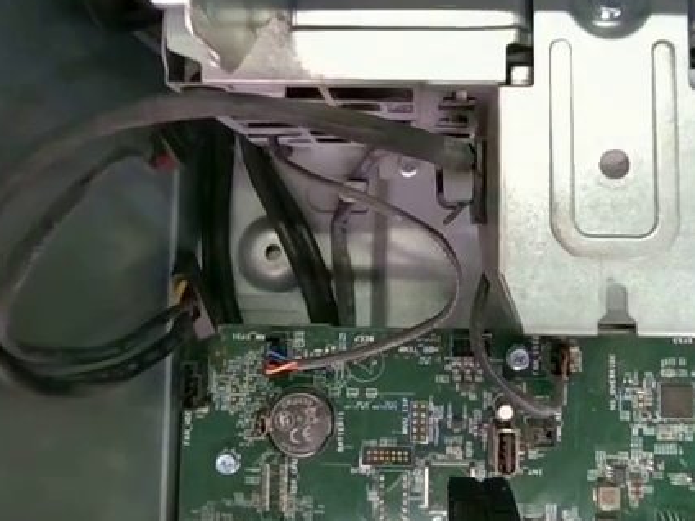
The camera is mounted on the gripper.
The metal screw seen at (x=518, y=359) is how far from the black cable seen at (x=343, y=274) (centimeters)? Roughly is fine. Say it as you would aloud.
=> Seven centimetres
